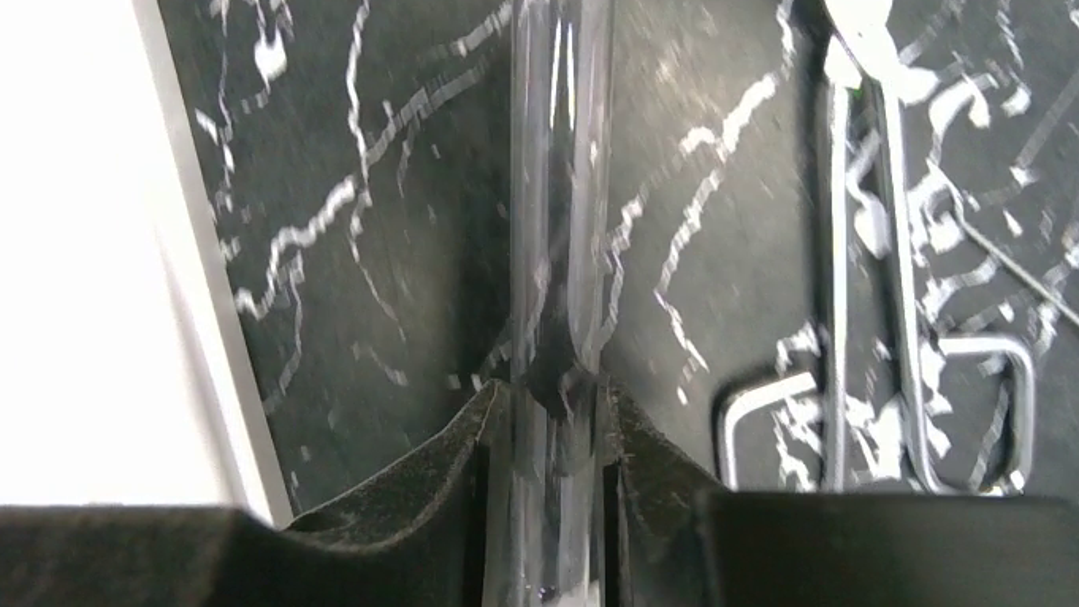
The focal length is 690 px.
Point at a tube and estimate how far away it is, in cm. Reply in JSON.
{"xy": [571, 146], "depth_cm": 14.1}
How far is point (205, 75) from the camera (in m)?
0.135
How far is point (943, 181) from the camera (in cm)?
15.0
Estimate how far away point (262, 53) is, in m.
0.135
